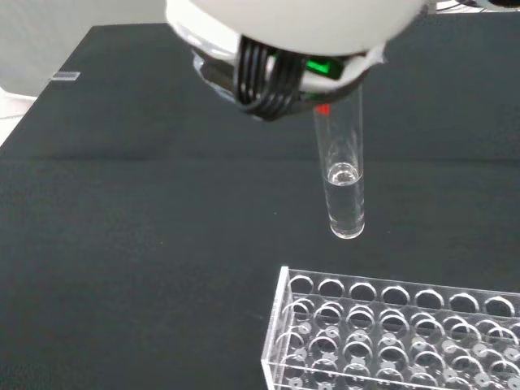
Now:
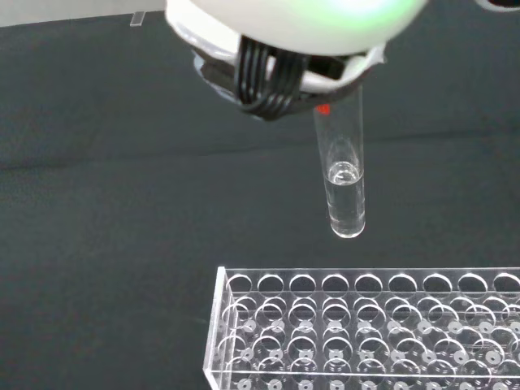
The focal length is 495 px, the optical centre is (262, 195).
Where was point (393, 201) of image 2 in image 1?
[459, 221]
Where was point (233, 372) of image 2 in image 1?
[288, 367]
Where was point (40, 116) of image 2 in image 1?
[124, 112]
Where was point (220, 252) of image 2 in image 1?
[282, 253]
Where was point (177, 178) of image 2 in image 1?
[246, 179]
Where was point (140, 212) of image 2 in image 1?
[209, 208]
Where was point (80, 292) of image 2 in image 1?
[149, 277]
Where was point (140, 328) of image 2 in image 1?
[201, 317]
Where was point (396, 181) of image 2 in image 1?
[464, 201]
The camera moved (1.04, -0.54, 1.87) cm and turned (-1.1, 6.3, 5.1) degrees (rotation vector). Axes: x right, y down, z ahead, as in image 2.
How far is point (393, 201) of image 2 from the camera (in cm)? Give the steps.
In image 1: (459, 221)
Lens distortion: small
Without the rotation = (459, 221) rotated by (1.1, -6.3, -5.1) degrees = (399, 196)
Disparity in x = 399 - 393 = 6 px, too small to triangulate
Depth ~ 49.6 cm
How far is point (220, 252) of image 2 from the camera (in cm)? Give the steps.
In image 1: (282, 253)
Lens distortion: small
Without the rotation = (282, 253) rotated by (1.1, -6.3, -5.1) degrees = (232, 244)
Disparity in x = 232 - 220 = 12 px
Pixels from centre = 232 - 262 = -30 px
Depth = (focal length * move right - pixels from centre * move ahead) / disparity = (495 * 1.04 - (-30) * 1.87) / 12 = (514.8 - (-56.1)) / 12 = 570.9 / 12 = 47.6 cm
